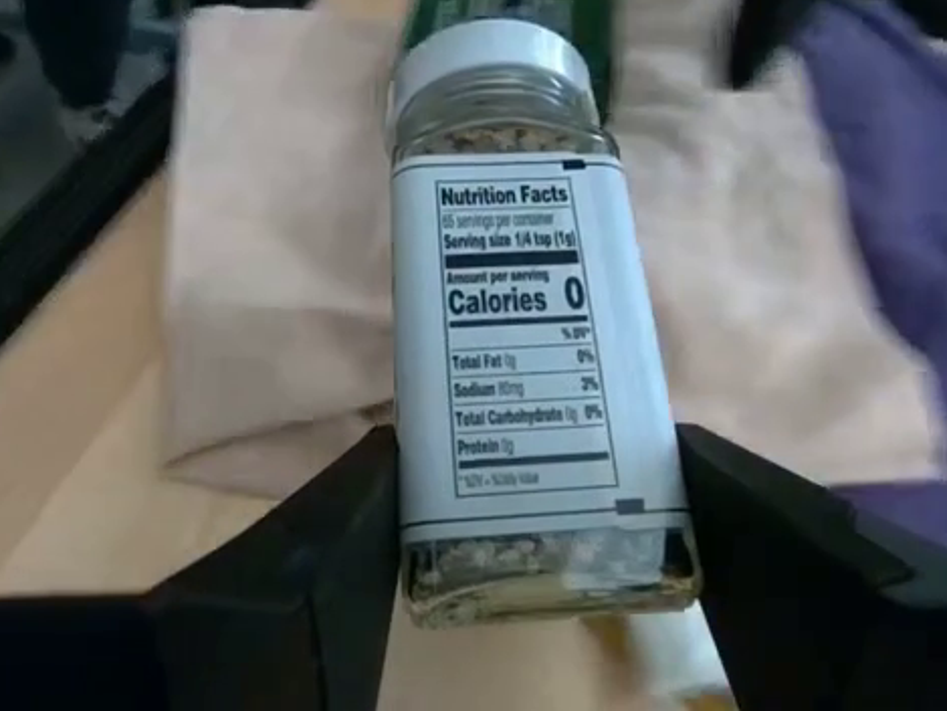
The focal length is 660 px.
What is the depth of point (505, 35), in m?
0.122
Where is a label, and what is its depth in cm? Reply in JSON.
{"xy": [517, 257], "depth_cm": 10.2}
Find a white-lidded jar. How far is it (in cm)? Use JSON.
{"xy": [544, 489], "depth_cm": 8.9}
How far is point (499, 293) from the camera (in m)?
0.100
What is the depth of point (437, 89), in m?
0.119
